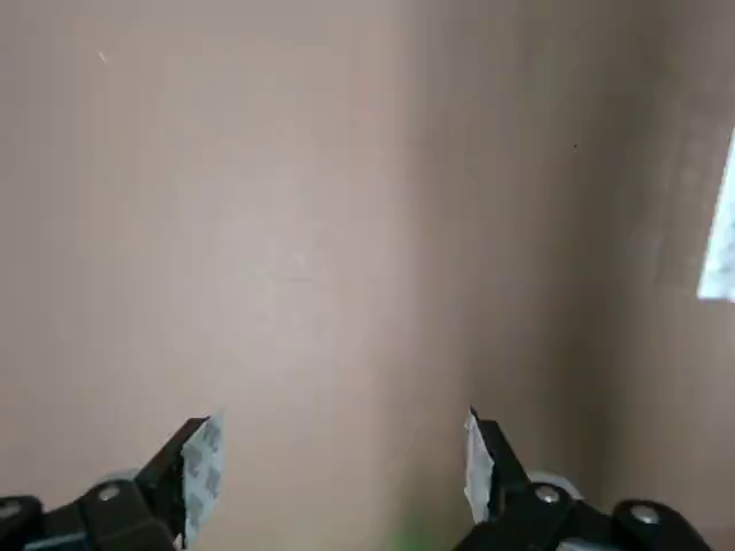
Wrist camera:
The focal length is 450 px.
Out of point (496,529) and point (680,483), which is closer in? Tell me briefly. That's point (496,529).
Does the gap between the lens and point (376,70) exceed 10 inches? yes
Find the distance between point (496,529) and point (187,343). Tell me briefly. roughly 22.5 inches
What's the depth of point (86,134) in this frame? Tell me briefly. Around 20.3 inches.
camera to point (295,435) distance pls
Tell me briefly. Close to 24.5 inches.
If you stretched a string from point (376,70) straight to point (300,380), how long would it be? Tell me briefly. About 15.6 inches, straight-line.
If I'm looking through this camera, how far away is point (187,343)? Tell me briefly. About 23.1 inches.
